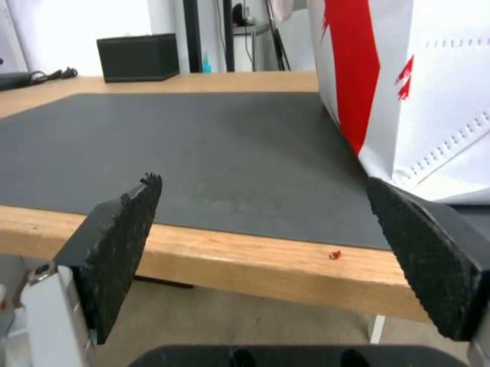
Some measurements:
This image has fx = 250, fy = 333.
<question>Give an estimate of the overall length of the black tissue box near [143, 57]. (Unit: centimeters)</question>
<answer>23.0 cm</answer>
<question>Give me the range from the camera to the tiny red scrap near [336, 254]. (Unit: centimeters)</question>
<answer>18.2 cm</answer>
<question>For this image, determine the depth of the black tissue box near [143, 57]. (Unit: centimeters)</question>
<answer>71.6 cm</answer>
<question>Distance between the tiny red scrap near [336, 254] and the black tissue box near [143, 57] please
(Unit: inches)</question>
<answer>28.3 in</answer>
